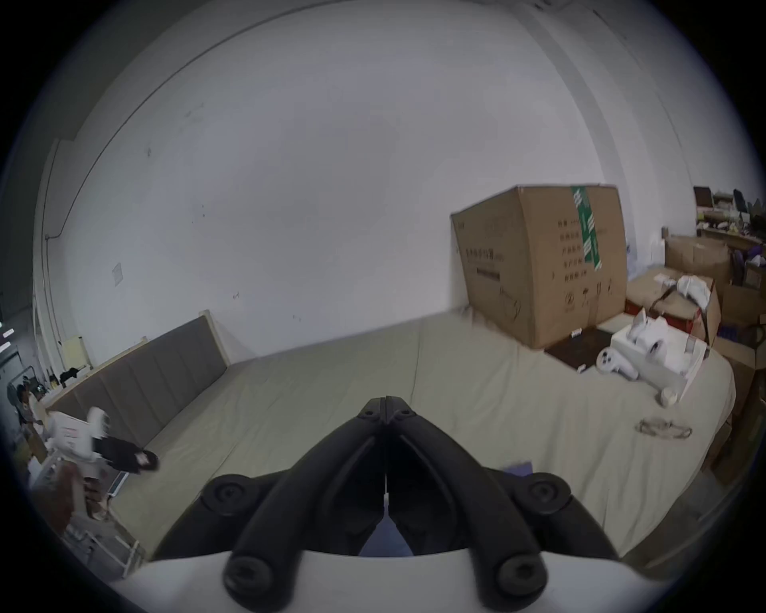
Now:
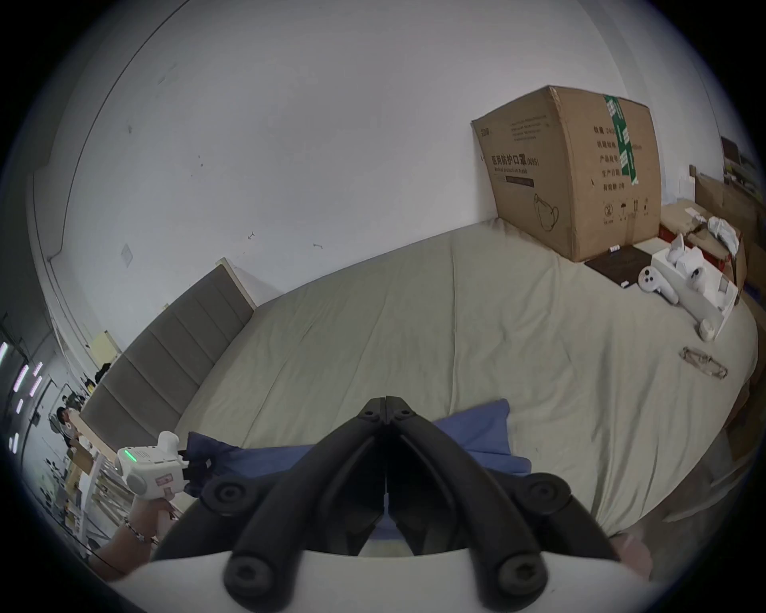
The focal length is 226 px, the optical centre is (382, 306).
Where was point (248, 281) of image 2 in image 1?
[226, 337]
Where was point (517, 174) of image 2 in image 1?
[486, 267]
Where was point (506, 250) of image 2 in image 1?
[470, 339]
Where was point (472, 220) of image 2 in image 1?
[445, 306]
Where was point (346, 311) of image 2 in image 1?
[314, 386]
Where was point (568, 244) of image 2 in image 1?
[528, 334]
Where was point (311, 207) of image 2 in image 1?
[295, 280]
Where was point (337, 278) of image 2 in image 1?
[311, 352]
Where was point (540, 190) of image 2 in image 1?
[505, 283]
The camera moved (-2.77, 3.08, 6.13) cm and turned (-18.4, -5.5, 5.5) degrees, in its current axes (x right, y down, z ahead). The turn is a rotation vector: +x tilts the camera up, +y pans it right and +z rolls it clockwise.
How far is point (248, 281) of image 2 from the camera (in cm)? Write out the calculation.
In image 1: (226, 337)
Lens distortion: too large to triangulate
Depth ≈ 123.3 cm
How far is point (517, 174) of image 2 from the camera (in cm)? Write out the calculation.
In image 1: (486, 267)
Lens distortion: too large to triangulate
Depth ≈ 64.4 cm
